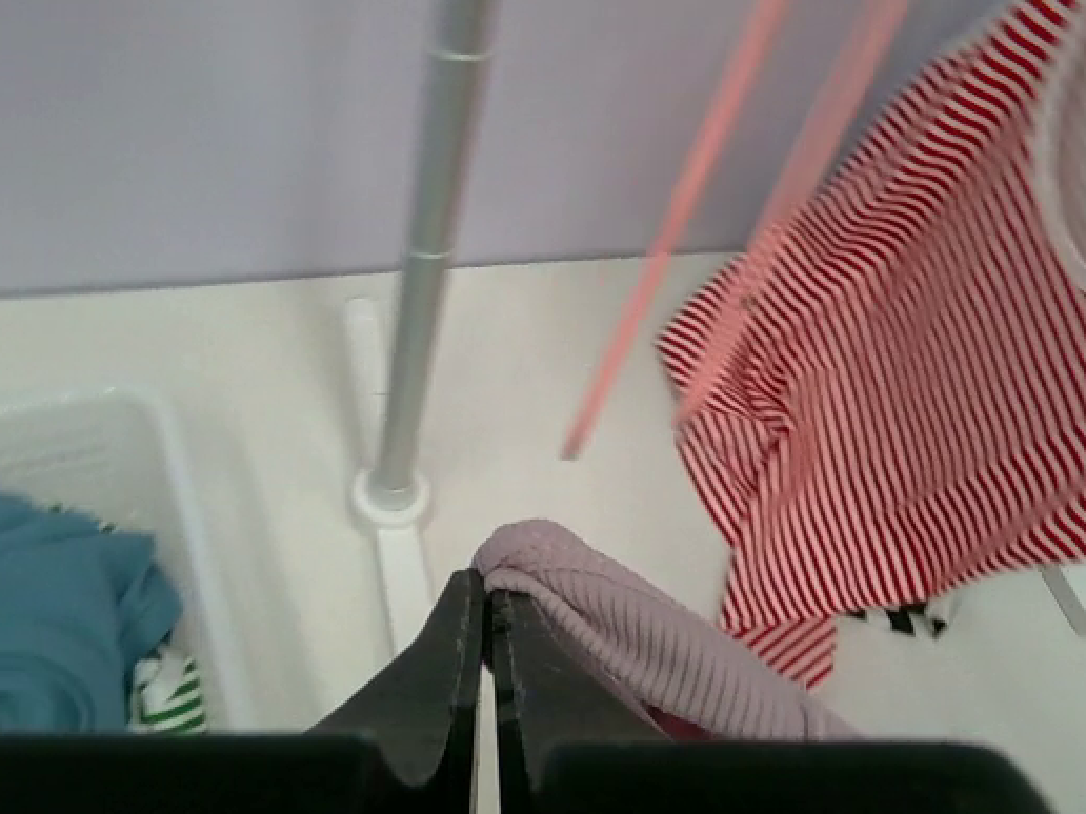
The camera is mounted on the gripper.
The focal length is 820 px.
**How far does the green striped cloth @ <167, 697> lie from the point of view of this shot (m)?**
about 0.445 metres

